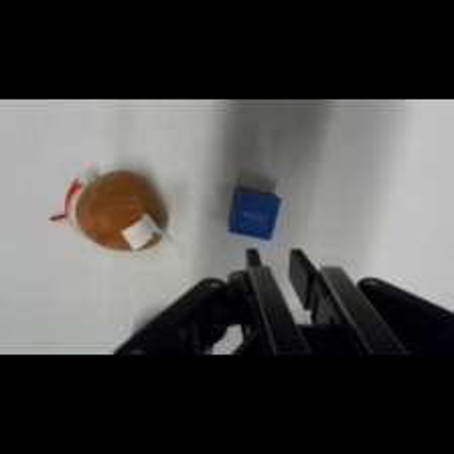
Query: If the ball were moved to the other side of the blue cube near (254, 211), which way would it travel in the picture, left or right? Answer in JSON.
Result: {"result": "right"}
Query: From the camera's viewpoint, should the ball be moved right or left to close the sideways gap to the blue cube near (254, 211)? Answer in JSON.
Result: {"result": "right"}
